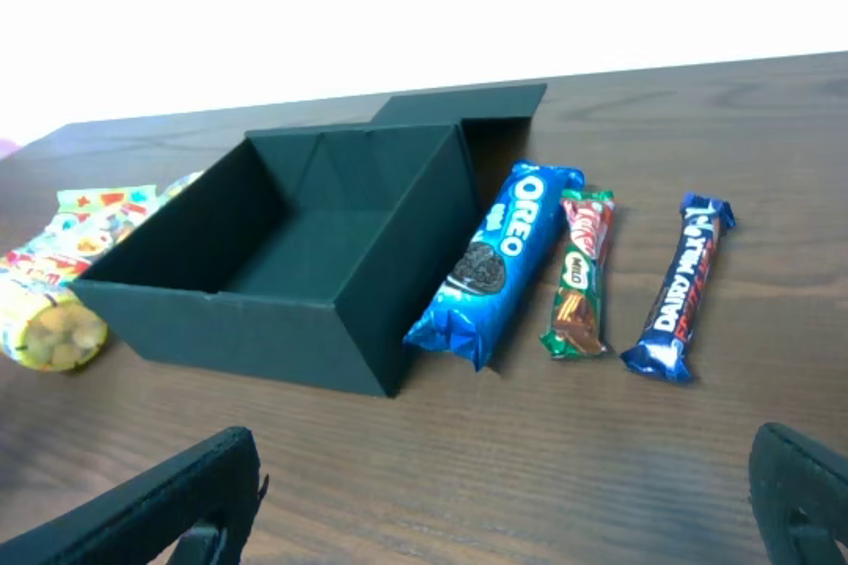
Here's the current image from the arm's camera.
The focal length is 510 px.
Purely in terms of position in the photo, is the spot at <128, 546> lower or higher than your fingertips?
Lower.
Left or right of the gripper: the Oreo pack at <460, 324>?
Left.
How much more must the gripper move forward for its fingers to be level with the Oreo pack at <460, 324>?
About 6.6 inches.
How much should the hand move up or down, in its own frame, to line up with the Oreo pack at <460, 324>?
2.5 inches down.
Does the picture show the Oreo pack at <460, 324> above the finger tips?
Yes.
